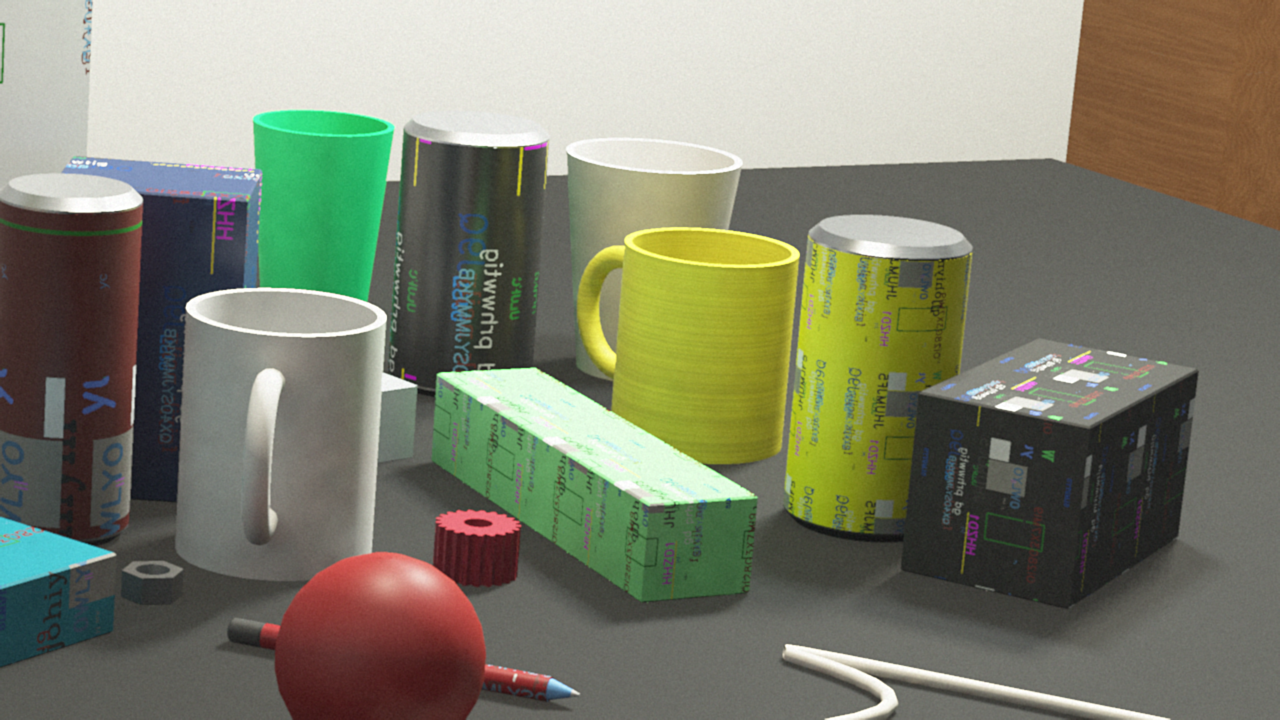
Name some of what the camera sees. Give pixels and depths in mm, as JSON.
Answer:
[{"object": "cup", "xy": [320, 198], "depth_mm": 1527}]

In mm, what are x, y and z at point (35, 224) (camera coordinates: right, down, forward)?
(-220, -49, 1200)

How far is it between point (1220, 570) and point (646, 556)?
253 mm

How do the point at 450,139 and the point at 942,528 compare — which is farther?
the point at 450,139

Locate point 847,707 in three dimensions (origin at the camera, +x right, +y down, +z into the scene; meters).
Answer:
(0.071, 0.119, 1.134)

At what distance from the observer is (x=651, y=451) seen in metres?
1.29

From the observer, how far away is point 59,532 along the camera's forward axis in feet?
4.03

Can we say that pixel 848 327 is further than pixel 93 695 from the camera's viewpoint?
Yes

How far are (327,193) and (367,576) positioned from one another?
1.722 feet

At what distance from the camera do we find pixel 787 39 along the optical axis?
2092 mm

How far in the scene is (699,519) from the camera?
122.9 cm

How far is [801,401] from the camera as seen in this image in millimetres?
1328

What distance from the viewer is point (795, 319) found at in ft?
5.58

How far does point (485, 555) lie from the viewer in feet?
4.03

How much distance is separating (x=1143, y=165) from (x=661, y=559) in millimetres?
2944

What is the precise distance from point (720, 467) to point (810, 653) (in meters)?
0.25

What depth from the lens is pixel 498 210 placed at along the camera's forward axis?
1.47 meters

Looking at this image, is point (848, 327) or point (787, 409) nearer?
point (848, 327)
